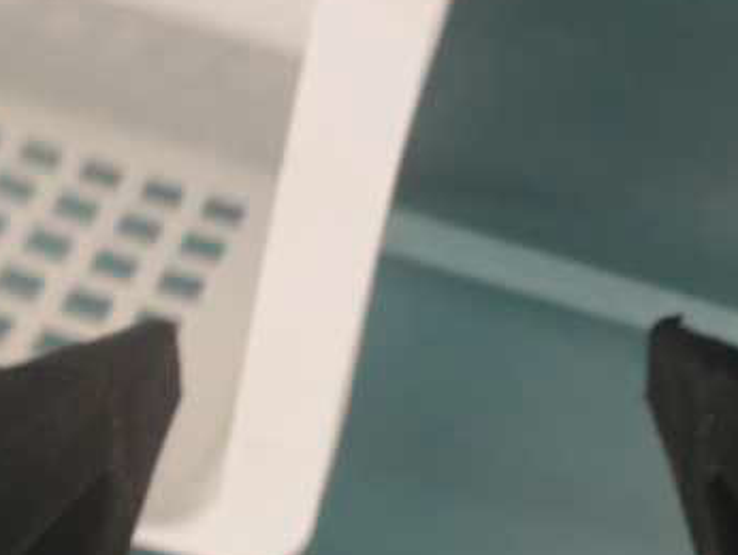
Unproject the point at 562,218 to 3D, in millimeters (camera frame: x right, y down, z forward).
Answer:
(47, -14, 339)

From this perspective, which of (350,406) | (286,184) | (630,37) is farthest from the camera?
(350,406)

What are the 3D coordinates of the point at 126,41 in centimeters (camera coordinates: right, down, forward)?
(-5.7, -5.5, 33.1)

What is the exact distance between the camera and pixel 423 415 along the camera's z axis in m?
0.38

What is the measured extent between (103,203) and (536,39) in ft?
0.35

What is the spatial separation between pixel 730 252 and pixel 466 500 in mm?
107

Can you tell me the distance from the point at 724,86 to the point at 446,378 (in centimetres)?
10.8

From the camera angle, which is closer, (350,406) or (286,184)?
(286,184)

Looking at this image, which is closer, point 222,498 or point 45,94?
point 222,498

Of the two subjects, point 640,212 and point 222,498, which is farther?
point 640,212

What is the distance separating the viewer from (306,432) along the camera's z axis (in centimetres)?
25.4

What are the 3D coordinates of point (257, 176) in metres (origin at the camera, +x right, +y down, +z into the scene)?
(-0.027, -0.024, 0.338)

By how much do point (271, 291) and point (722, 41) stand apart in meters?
0.13

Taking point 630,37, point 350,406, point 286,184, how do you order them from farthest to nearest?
point 350,406 > point 630,37 > point 286,184

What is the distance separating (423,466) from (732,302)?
9.9 centimetres

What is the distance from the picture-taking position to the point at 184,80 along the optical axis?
33.4 centimetres

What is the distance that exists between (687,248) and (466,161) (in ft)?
0.19

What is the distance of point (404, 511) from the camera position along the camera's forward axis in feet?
1.30

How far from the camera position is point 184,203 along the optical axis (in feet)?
1.08

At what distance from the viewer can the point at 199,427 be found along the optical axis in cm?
28.8

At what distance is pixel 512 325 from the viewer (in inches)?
14.09

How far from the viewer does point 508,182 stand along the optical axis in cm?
33.7

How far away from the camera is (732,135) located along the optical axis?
1.047 feet
